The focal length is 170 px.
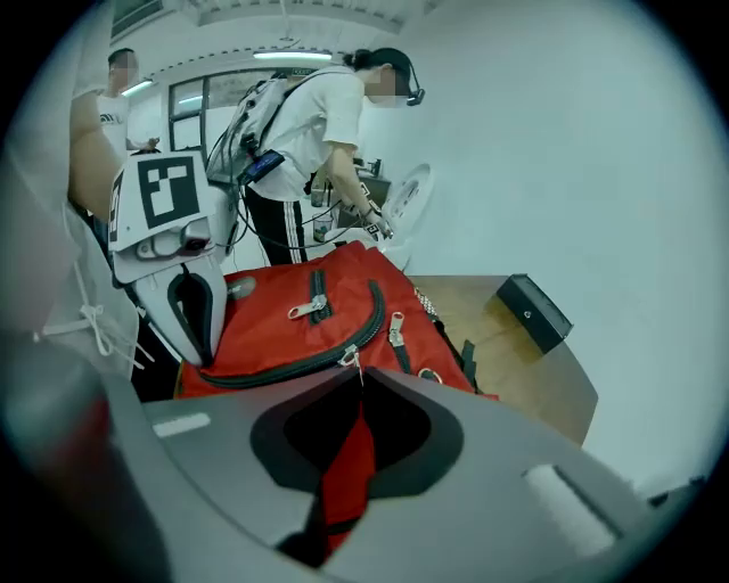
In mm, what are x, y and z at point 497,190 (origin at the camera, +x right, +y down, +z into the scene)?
(575, -429, 584)

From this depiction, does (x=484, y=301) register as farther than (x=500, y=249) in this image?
No

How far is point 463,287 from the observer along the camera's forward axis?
0.461 meters

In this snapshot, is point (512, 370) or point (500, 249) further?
point (500, 249)

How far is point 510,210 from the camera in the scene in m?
0.542

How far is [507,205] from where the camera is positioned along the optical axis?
1.816 feet

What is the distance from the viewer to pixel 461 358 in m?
0.277

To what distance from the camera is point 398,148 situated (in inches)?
52.33

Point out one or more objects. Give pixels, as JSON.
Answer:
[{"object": "dark zipper track", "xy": [300, 370]}]

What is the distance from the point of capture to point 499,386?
0.815ft

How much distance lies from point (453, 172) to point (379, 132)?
1531mm

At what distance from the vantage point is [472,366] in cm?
25.9

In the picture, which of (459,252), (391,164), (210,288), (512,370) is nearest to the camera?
(210,288)

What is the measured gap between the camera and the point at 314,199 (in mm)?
2347

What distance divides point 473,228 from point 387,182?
119.6cm

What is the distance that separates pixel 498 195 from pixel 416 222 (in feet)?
1.710

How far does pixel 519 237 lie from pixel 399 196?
87.3cm

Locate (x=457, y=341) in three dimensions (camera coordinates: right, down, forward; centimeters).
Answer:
(18.5, 10.5, 31.5)
